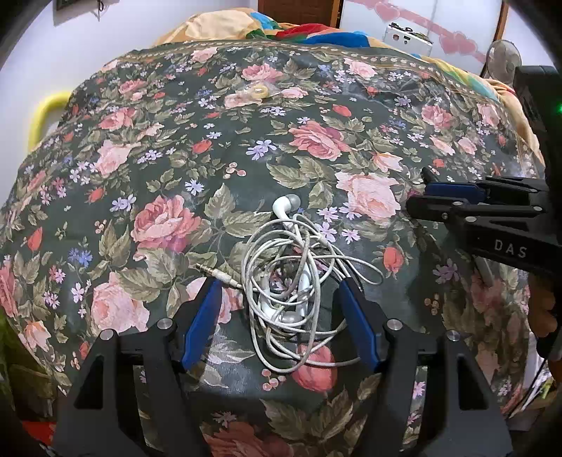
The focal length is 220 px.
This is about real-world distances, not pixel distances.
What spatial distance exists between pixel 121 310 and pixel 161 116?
8.88 inches

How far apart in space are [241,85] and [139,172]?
17.5cm

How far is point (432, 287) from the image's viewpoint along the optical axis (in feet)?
0.376

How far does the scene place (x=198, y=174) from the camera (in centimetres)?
15.5

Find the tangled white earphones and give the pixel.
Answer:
[295,278]

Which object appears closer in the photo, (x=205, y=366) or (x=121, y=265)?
(x=205, y=366)

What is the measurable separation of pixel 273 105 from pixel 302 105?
1.32 inches

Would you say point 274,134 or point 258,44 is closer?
point 274,134

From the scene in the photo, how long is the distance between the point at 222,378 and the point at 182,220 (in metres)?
0.100

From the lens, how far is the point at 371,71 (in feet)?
0.810

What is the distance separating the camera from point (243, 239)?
0.415 ft

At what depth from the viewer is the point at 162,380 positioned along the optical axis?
0.045 meters

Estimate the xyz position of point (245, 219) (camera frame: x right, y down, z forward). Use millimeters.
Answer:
(-22, -4, 134)

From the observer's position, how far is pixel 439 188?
0.461ft

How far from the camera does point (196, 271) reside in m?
0.114

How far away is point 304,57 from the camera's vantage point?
248 millimetres

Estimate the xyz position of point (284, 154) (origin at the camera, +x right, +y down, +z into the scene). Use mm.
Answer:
(2, -58, 167)

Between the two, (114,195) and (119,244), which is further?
(114,195)
